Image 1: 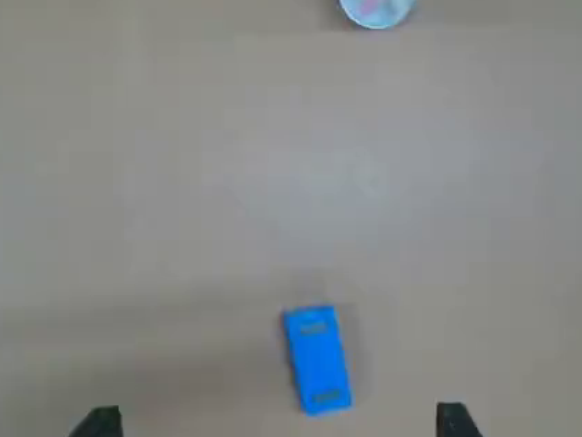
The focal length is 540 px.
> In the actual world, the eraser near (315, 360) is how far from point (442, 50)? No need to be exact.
about 37 cm
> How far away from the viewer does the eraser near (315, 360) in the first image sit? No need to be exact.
about 56 cm
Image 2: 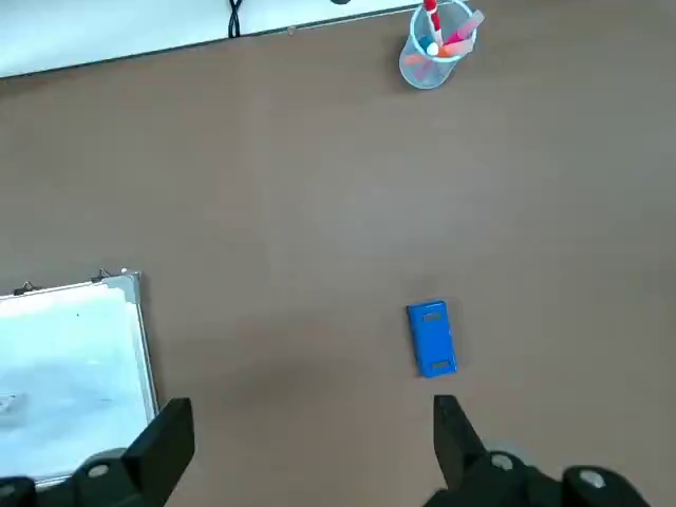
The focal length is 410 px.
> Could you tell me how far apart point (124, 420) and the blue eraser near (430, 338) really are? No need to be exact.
about 48 cm
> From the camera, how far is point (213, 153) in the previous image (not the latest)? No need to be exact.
about 58 cm
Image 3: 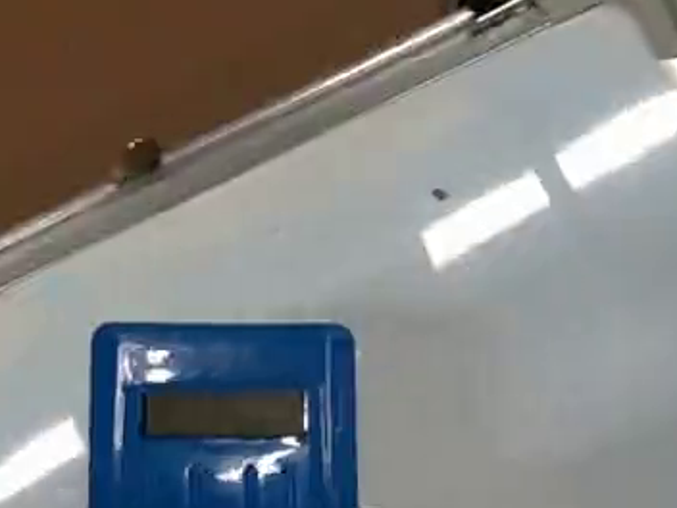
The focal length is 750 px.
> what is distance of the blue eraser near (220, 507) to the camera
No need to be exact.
about 13 cm
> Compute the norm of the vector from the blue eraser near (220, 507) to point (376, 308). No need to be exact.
about 11 cm
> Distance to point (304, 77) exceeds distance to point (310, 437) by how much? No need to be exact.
about 11 cm
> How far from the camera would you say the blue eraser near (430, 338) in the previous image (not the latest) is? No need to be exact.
about 60 cm
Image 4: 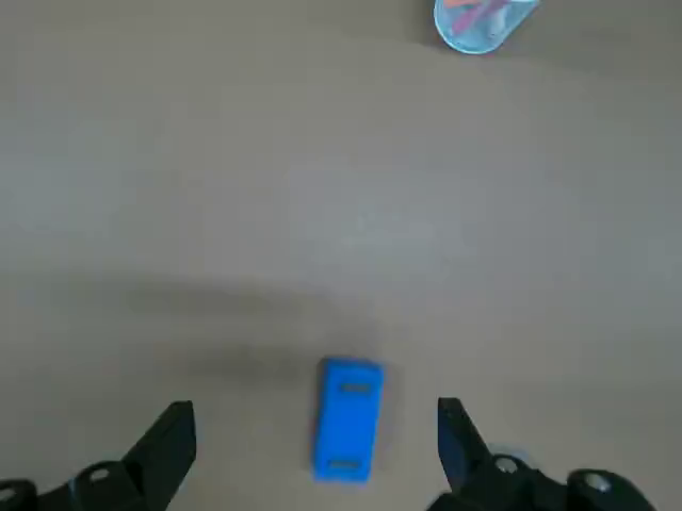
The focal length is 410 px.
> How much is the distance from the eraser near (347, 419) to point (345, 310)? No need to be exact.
about 10 cm
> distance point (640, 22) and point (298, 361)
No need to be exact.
about 49 cm
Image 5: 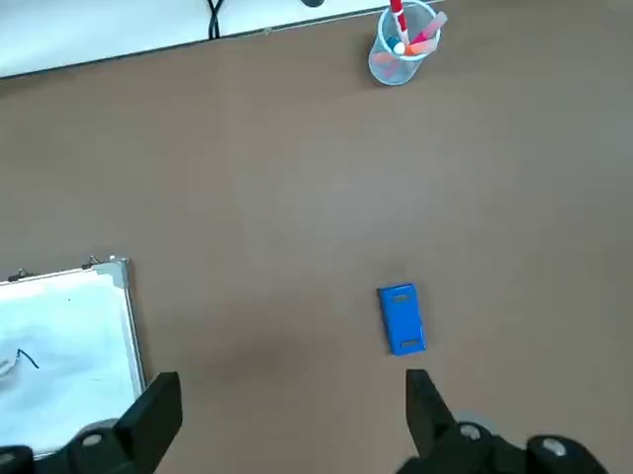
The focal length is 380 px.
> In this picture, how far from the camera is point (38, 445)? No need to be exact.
about 62 cm
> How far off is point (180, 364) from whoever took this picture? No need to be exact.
about 63 cm
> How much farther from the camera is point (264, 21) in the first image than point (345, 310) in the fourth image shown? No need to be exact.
18 cm
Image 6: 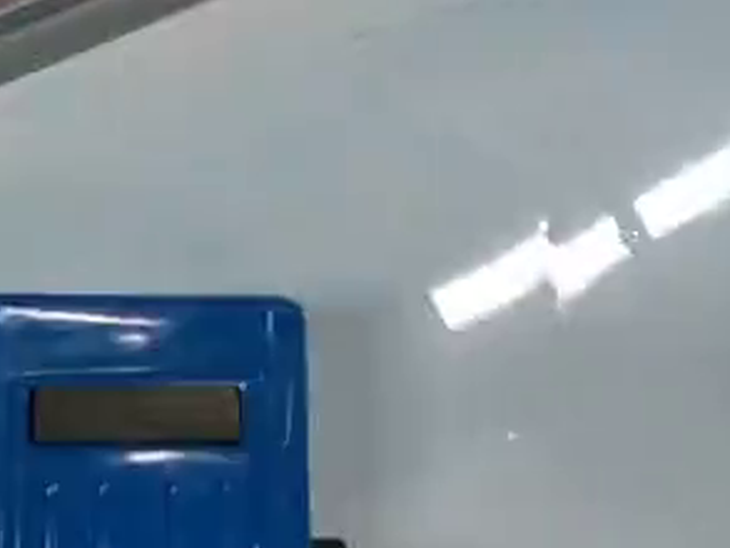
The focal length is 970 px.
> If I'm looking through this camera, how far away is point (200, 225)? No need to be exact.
about 18 cm
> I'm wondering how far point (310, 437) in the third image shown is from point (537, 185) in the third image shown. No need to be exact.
about 13 cm
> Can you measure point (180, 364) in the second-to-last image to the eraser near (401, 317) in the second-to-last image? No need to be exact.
about 37 cm
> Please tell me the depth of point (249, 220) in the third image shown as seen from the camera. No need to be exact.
about 23 cm
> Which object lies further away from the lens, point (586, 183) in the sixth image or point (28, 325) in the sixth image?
point (586, 183) in the sixth image
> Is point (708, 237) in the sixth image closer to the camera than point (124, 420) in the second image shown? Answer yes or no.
yes
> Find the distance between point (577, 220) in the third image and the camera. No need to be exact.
about 23 cm
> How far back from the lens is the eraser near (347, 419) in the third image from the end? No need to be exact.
about 38 cm
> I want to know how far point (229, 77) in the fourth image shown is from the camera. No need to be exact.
about 40 cm
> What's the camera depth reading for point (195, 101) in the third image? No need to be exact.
about 25 cm
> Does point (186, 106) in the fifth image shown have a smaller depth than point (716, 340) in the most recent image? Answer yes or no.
no
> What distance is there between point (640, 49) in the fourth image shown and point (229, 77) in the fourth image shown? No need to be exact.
about 42 cm
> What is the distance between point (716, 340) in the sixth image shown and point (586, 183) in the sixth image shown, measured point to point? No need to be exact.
about 3 cm
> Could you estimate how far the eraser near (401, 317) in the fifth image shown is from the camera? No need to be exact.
about 60 cm
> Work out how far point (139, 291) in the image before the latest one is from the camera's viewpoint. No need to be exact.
about 63 cm
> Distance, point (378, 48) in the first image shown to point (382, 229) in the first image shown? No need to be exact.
about 20 cm
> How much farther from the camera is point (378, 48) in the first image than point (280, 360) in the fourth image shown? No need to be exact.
19 cm
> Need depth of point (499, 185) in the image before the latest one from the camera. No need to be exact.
about 64 cm
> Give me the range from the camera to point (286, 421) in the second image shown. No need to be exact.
about 63 cm
